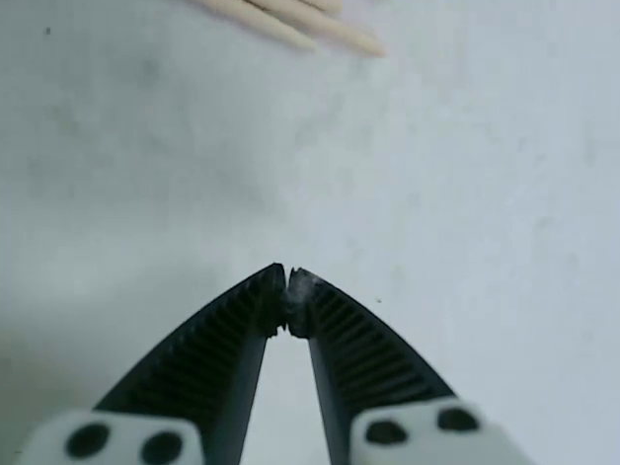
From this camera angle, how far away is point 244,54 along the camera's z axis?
0.482 ft

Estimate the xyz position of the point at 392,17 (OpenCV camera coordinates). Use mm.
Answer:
(28, -74, 153)

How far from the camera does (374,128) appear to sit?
0.16m

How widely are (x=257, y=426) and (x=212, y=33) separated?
144 mm

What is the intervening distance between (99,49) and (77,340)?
0.320 ft

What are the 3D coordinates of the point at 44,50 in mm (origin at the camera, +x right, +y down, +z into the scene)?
(-82, -56, 137)

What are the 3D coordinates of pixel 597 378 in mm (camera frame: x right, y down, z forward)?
(129, 65, 203)

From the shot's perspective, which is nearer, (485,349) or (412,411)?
(412,411)

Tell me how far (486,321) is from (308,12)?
5.38 inches

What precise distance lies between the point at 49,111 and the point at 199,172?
1.94 inches

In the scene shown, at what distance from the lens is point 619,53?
17.1 cm

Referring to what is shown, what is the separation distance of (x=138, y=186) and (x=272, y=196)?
0.04m

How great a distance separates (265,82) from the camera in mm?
150

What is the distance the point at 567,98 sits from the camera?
0.562ft

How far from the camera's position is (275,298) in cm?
12.1

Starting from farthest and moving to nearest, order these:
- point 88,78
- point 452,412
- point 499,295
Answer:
point 499,295, point 88,78, point 452,412

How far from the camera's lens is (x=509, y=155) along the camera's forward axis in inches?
6.76

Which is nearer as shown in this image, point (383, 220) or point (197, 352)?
point (197, 352)

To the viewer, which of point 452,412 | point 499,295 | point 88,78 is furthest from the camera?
point 499,295

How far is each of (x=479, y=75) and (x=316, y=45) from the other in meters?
0.06

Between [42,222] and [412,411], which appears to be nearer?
[412,411]

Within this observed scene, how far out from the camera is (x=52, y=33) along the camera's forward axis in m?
0.14

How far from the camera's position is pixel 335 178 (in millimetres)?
161
